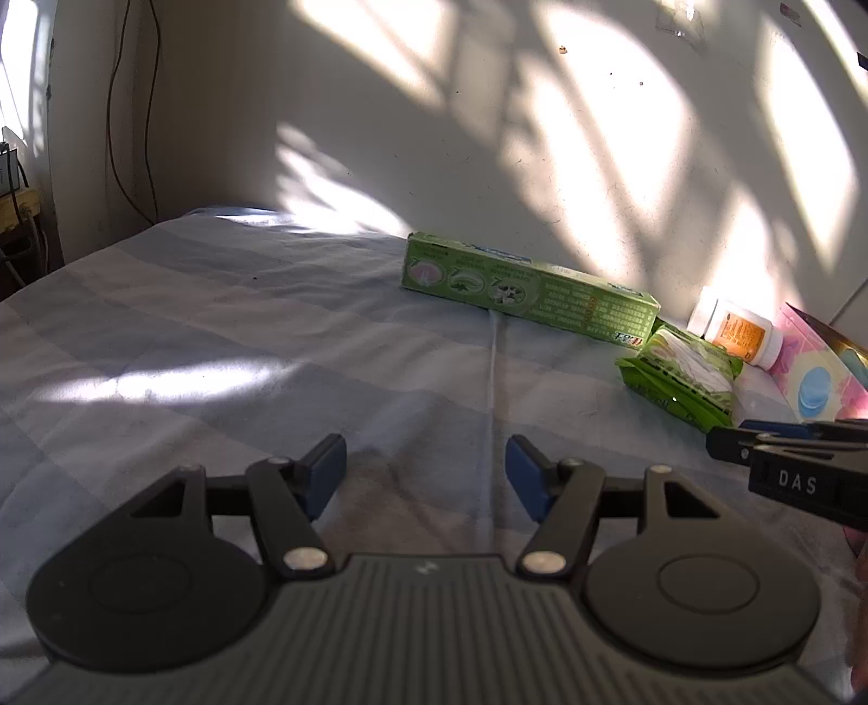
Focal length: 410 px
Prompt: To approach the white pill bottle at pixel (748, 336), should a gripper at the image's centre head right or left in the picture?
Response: right

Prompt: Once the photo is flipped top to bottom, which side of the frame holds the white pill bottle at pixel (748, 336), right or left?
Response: right

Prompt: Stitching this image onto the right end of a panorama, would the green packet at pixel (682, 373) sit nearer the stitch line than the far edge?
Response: no

